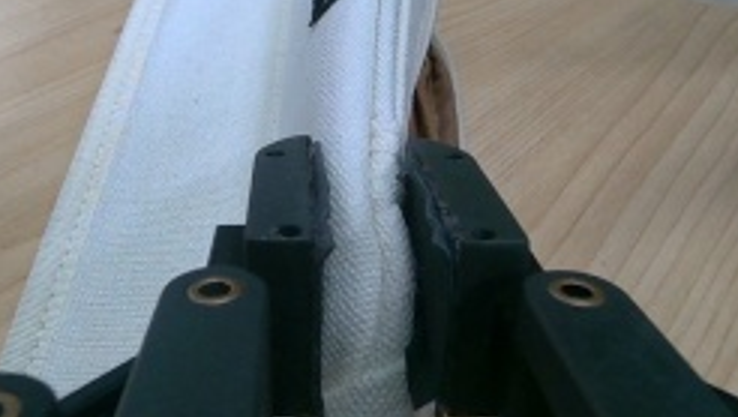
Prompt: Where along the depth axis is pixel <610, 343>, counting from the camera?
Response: 6.9 cm

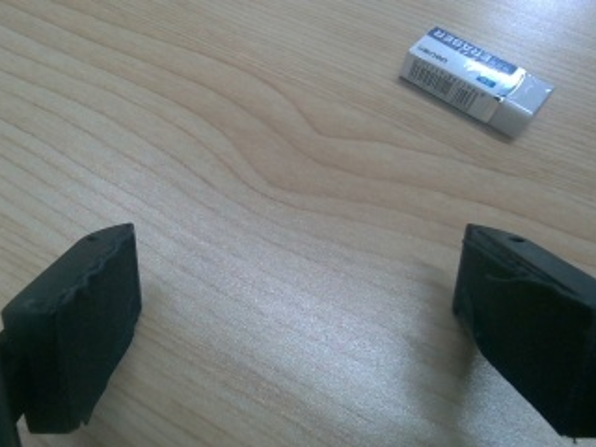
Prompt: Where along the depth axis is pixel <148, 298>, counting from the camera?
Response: 10.1 cm

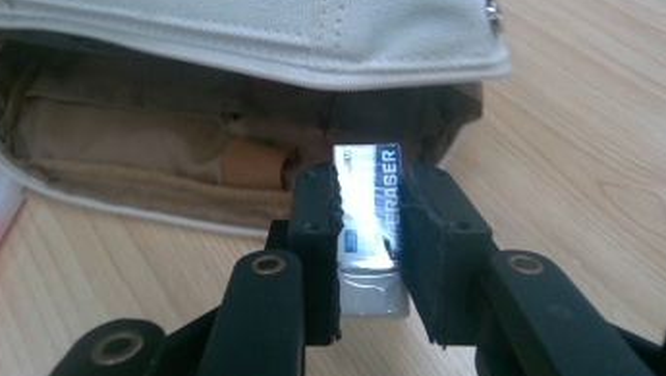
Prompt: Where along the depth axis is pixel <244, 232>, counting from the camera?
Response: 16.5 cm

